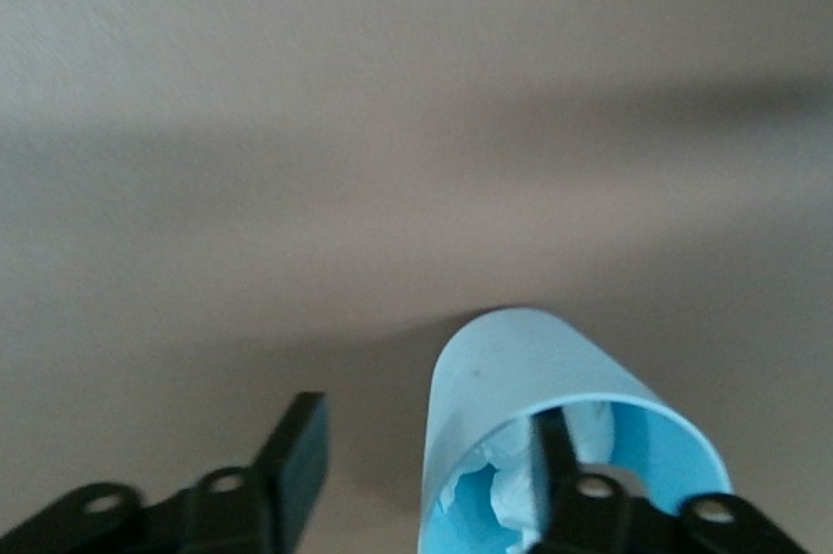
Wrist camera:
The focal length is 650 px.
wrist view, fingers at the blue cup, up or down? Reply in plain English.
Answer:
Go up.
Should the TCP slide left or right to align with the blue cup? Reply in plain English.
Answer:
Right, judging by the image.
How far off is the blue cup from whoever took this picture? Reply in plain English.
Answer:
Maybe 0.171 metres.
